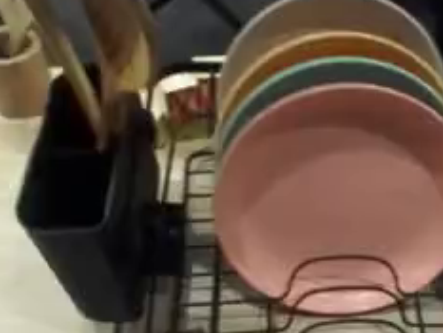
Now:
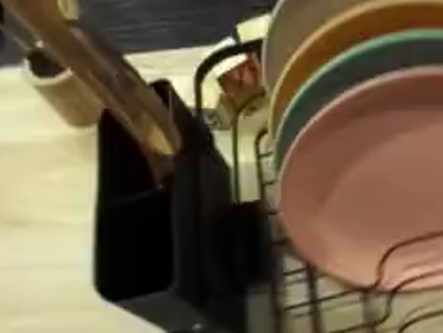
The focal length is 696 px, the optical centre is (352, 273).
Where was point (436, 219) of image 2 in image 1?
[349, 244]
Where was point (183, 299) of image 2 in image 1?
[103, 250]
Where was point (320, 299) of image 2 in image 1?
[222, 302]
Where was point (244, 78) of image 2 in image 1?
[188, 104]
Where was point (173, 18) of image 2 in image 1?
hidden
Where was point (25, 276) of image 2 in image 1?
out of view
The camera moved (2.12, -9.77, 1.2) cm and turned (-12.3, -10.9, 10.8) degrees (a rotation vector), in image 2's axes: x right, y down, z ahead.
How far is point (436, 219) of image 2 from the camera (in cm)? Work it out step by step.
Same point in image 1: (349, 244)
Lens distortion: small
Without the rotation = (349, 244) rotated by (12.3, 10.9, -10.8) degrees = (464, 77)
Parallax in y = 77 - 219 = -142 px
Pixels from centre = 77 - 273 = -196 px
Depth = (focal length * move down - pixels from centre * move ahead) / parallax = (696 * (-9.77) - (-196) * 1.2) / (-142) = (-6799.92 - (-235.2)) / (-142) = -6564.72 / (-142) = 46.2 cm
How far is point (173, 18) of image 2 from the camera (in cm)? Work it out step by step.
Same point in image 1: hidden, so can't triangulate
Depth: about 200.4 cm
